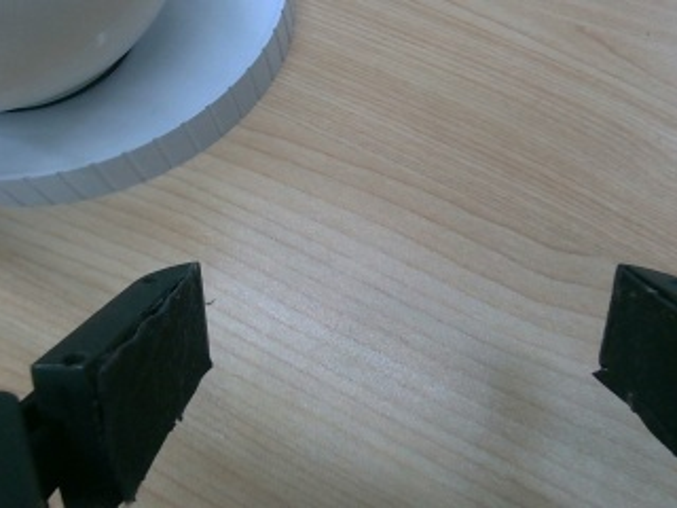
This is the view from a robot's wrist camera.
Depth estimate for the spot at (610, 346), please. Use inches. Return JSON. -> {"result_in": 3}
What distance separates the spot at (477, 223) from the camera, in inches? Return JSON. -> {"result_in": 6}
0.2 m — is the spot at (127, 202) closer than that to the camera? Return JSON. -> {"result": true}
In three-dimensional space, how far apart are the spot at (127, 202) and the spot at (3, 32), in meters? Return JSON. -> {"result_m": 0.06}
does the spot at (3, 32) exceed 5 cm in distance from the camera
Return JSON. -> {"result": true}
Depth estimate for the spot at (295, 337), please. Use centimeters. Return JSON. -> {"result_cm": 13}
